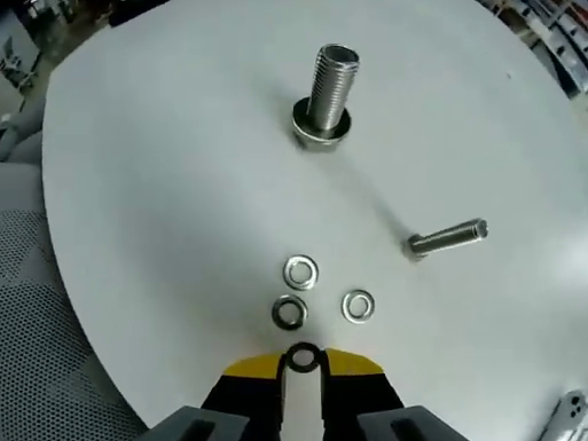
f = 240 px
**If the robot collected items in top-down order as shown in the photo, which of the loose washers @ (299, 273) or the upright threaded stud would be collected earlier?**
The upright threaded stud

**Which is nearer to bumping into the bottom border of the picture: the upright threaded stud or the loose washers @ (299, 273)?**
The loose washers

